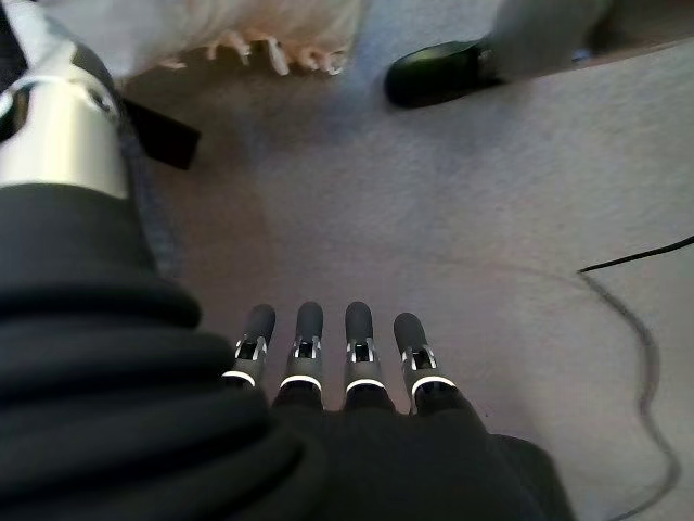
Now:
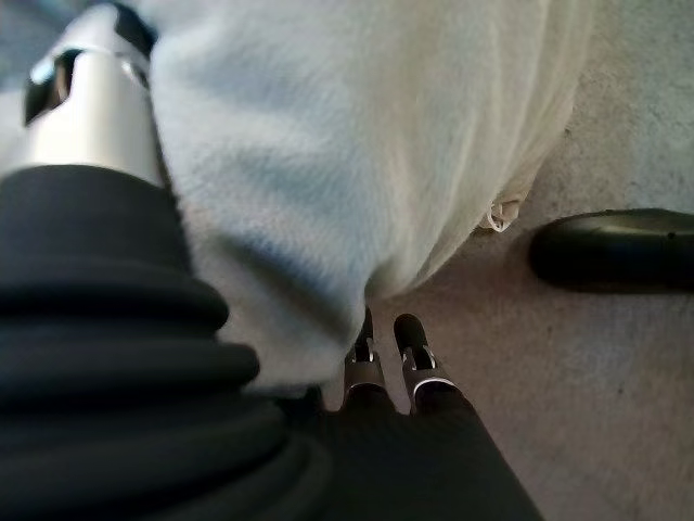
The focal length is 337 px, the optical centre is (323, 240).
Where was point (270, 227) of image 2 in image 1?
out of view
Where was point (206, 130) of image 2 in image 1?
out of view
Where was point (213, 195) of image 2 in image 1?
out of view
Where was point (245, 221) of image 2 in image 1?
out of view
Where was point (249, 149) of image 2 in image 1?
out of view
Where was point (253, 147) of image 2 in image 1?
out of view
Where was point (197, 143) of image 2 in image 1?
out of view
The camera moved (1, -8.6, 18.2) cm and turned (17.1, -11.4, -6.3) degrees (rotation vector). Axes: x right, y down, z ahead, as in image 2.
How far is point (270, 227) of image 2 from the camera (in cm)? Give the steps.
Match in image 1: out of view, so can't triangulate
Estimated depth ≈ 7.9 cm
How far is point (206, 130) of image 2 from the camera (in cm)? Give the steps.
Match in image 1: out of view, so can't triangulate
Estimated depth ≈ 7.8 cm
